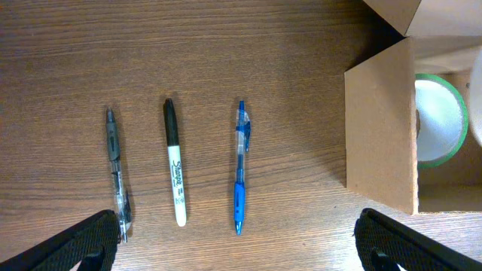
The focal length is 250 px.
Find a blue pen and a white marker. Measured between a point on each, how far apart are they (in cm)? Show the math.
Blue pen: at (243, 123), depth: about 26.5 cm
White marker: at (169, 114), depth: about 26.0 cm
Gap across the image: about 7.9 cm
Depth gap = 26.5 - 26.0 = 0.5 cm
Total distance = sqrt(gap across the image^2 + depth gap^2) = sqrt(7.9^2 + 0.5^2) = 7.9 cm
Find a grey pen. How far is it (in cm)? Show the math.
Location: (121, 196)
Edges: (108, 108), (127, 235)
Apparent size = sqrt((127 - 108)^2 + (235 - 108)^2) = 128 px
Physical size: about 13.8 cm
Distance from the camera = focal length * physical size / apparent size = 250 * 13.8 / 128 = 27.0 cm
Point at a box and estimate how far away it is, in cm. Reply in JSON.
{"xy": [440, 22], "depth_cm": 18.0}
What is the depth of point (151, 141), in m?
0.27
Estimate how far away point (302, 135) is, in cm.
27.5
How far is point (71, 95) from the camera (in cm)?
26.4
